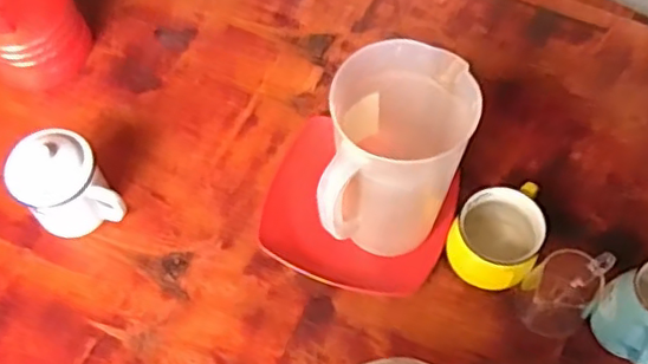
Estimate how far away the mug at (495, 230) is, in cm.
77.6
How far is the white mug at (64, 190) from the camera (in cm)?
80.0
